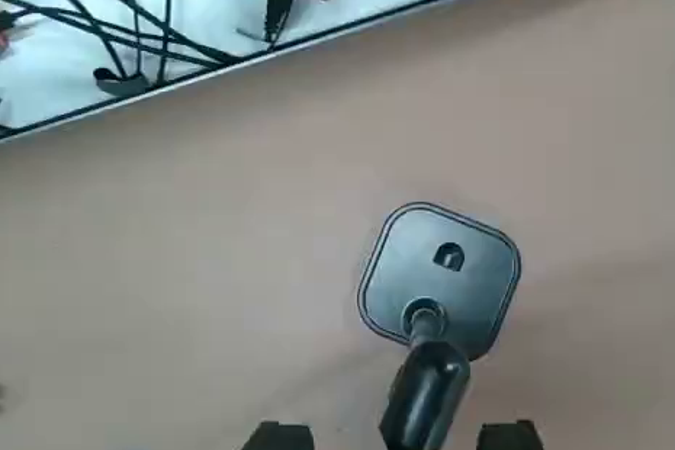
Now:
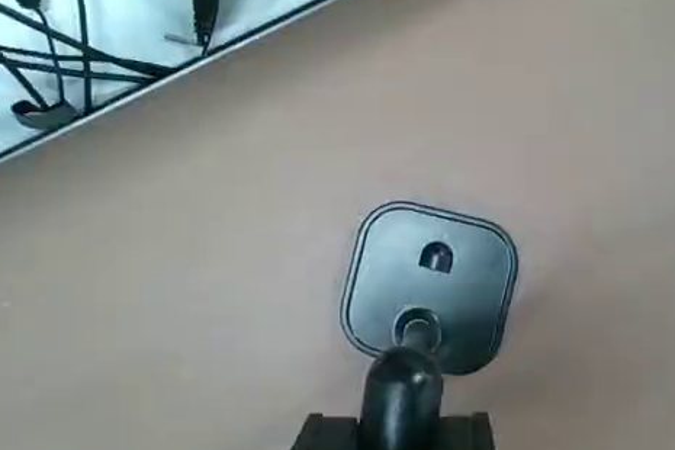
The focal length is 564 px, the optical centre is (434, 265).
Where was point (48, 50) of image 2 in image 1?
[134, 27]
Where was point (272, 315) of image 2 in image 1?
[296, 287]
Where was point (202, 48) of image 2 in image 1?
[269, 44]
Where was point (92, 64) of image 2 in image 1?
[169, 45]
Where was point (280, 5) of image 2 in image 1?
[344, 16]
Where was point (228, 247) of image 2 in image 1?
[266, 222]
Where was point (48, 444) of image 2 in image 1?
[80, 375]
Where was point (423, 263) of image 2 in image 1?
[436, 260]
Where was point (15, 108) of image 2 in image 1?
[96, 73]
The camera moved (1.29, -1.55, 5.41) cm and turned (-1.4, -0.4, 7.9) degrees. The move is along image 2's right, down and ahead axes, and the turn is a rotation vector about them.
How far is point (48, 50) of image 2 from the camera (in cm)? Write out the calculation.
Match in image 1: (134, 27)
Lens distortion: small
Corrected for the turn = (134, 27) rotated by (1.4, 0.4, -7.9) degrees = (105, 55)
Disparity in x = 105 − 48 = 57 px
Pixels from centre = 105 − 434 = -329 px
Depth = (focal length × move right − pixels from centre × move ahead) ÷ disparity = (564 × 1.29 − (-329) × 5.41) ÷ 57 = (727.56 − (-1779.89)) ÷ 57 = 2507.45 ÷ 57 = 44.0 cm
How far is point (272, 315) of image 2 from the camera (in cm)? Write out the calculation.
Match in image 1: (296, 287)
Lens distortion: small
Corrected for the turn = (296, 287) rotated by (1.4, 0.4, -7.9) degrees = (304, 292)
Disparity in x = 304 − 272 = 32 px
Pixels from centre = 304 − 434 = -130 px
Depth = (focal length × move right − pixels from centre × move ahead) ÷ disparity = (564 × 1.29 − (-130) × 5.41) ÷ 32 = (727.56 − (-703.3)) ÷ 32 = 1430.86 ÷ 32 = 44.7 cm
